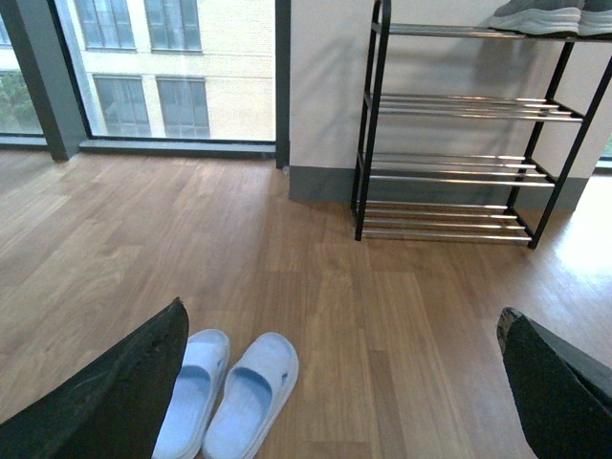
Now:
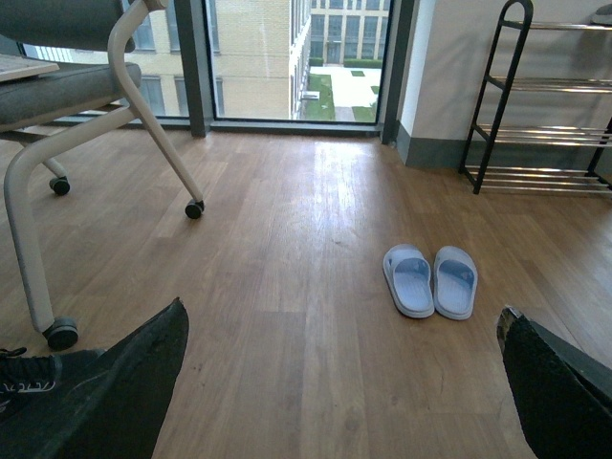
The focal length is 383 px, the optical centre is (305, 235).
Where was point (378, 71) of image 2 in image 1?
hidden
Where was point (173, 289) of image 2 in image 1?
[173, 289]
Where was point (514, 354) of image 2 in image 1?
on the gripper
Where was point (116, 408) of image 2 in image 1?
on the gripper
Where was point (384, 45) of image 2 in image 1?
hidden
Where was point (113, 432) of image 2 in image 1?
on the gripper
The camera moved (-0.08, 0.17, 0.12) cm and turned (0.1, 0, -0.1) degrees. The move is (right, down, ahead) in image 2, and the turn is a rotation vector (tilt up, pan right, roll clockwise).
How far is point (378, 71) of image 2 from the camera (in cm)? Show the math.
Match in image 1: hidden, so can't triangulate
Estimated depth ≈ 175.2 cm
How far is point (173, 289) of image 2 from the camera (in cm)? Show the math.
Match in image 1: (173, 289)
Lens distortion: small
With the camera's turn undone = (173, 289) rotated by (-0.1, 0, 0.1) degrees = (173, 289)
Shift in x = 173 − 173 = 0 px, too small to triangulate
Estimated depth ≈ 83.1 cm
